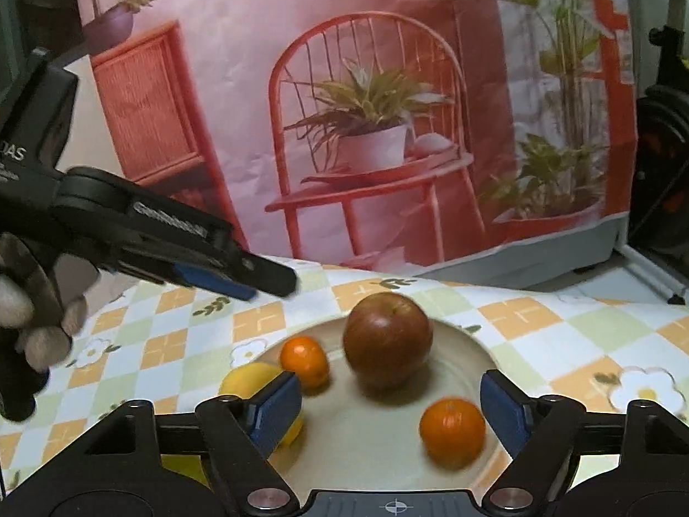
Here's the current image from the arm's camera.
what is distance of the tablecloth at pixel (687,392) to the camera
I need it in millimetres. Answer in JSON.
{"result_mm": 222}

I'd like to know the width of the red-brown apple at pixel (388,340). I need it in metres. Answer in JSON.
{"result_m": 0.062}

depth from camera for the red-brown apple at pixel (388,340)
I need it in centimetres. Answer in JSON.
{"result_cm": 26.1}

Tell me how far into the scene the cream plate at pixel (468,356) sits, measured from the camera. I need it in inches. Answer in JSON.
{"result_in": 10.9}

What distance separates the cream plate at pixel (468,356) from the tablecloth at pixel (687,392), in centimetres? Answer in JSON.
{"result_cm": 16.1}

